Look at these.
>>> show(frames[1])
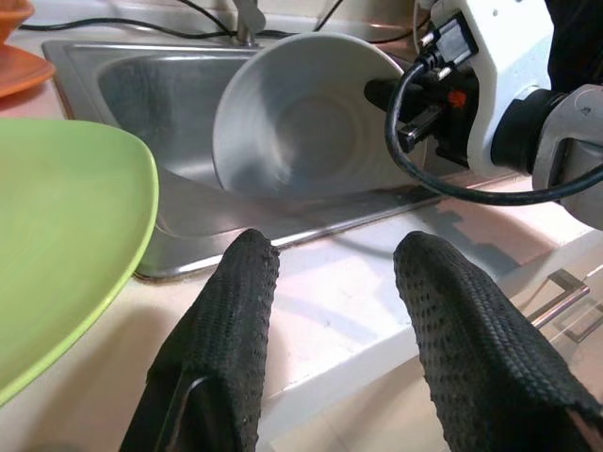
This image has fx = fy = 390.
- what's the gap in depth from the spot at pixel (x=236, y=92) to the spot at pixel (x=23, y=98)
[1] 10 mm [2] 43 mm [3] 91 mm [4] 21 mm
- [2]
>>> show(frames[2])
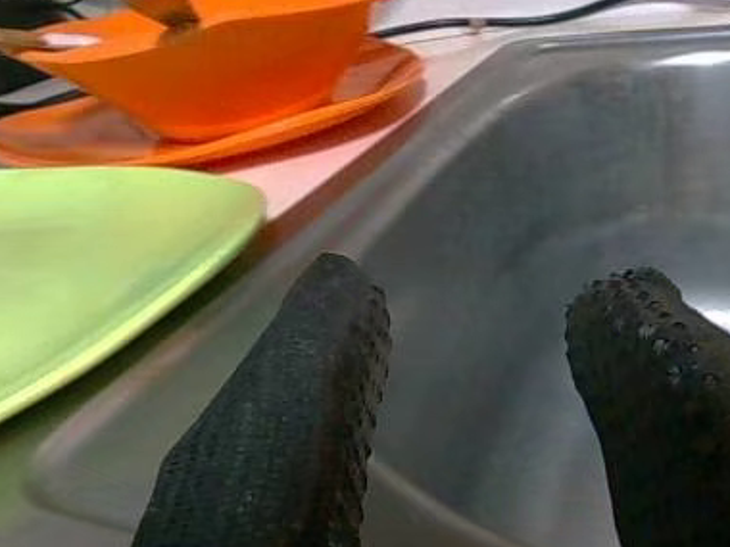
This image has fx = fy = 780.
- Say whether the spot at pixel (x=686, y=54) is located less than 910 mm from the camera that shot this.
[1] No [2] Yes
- [2]
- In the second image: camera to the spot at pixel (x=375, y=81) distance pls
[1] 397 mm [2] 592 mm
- [1]
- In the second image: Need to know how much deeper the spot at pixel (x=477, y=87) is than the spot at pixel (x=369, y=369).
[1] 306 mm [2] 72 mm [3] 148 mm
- [1]
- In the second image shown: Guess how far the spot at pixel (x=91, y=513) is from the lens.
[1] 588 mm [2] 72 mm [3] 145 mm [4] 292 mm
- [3]
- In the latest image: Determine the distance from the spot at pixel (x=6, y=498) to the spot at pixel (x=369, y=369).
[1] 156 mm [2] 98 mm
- [2]
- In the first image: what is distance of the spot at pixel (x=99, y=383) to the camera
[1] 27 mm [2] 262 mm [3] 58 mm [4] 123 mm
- [4]
